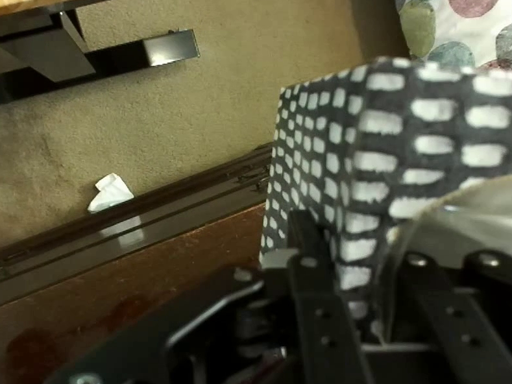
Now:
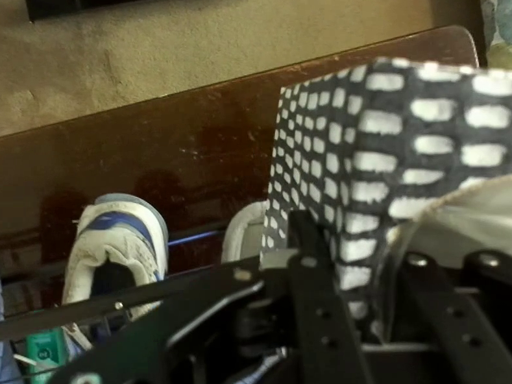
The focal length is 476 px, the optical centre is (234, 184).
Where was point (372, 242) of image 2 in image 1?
moved
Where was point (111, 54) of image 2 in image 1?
[48, 137]
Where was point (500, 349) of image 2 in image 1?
on the gripper
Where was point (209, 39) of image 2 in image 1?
[152, 111]
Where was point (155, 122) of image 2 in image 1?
[133, 279]
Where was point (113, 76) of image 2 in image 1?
[53, 160]
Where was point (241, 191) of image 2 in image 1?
hidden
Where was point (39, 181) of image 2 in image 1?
[11, 362]
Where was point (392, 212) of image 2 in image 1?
moved
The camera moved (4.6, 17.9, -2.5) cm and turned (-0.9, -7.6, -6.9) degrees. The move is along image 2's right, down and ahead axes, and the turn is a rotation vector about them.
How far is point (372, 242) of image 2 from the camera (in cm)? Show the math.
Same point in image 1: it moved, so can't triangulate
Estimated depth ≈ 12.1 cm
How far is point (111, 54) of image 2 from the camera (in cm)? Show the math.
Same point in image 1: (48, 137)
Lens distortion: small
With the camera's turn undone = (48, 137) rotated by (0.9, 7.6, 6.9) degrees = (124, 114)
Shift in y = 114 - 54 = 60 px
Pixels from centre = 114 - 184 = -70 px
Depth = (focal length × move down - pixels from centre × move ahead) / shift = (476 × 17.9 - (-70) × (-2.5)) / 60 = (8520.4 - 175) / 60 = 8345.4 / 60 = 139.1 cm
